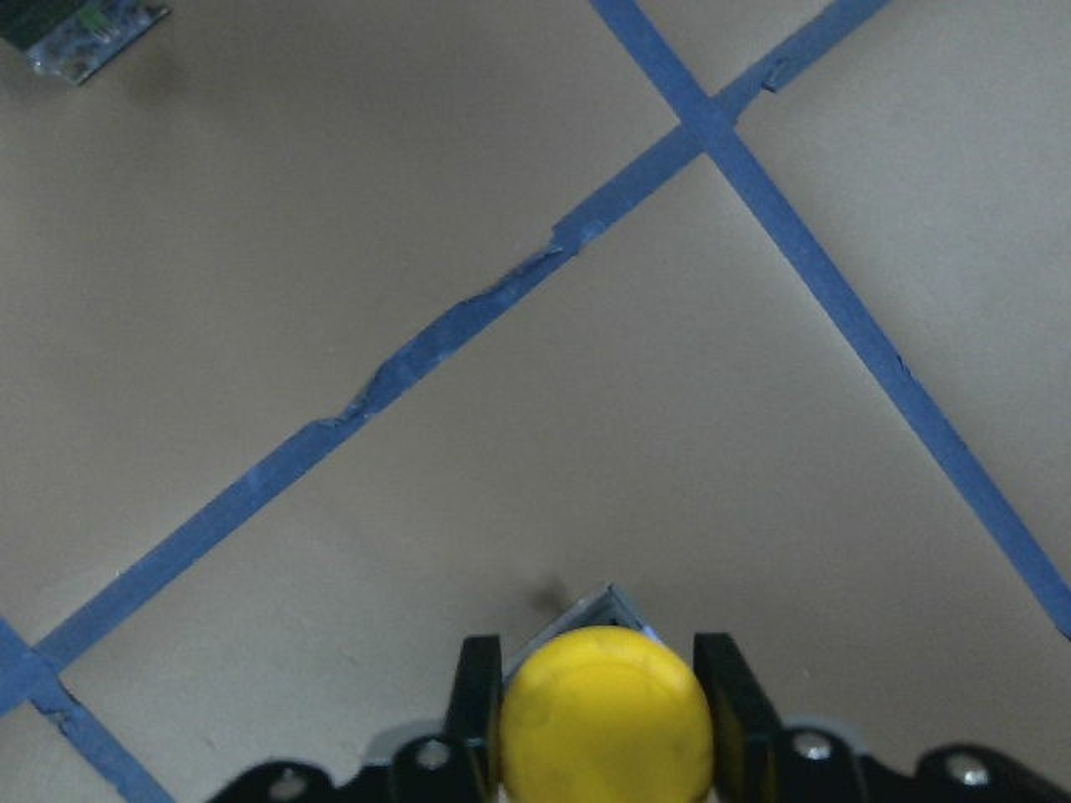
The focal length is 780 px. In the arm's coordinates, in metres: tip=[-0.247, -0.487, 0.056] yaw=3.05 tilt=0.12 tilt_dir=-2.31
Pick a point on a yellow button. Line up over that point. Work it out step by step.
Yellow button: at (603, 736)
Where the gripper would land: (596, 681)
Offset right in the picture: about -0.002 m
Offset up in the picture: about 0.001 m
Picture right, in the arm's axes = (cos(yaw), sin(yaw)) = (cos(3.05), sin(3.05)) = (-0.996, 0.091)
Picture up, in the arm's axes = (-sin(yaw), cos(yaw)) = (-0.091, -0.996)
Move = offset right * picture right + offset up * picture up = -0.002 * (-0.996, 0.091) + 0.001 * (-0.091, -0.996) = (0.002, -0.001) m
Goal = tip + move = (-0.247, -0.487) + (0.002, -0.001) = (-0.245, -0.488) m
Length of the move = sqrt(0.002^2 + (-0.001)^2) = 0.002 m
Lined up to begin with (within 0.02 m)? 0.002 < 0.02, so yes
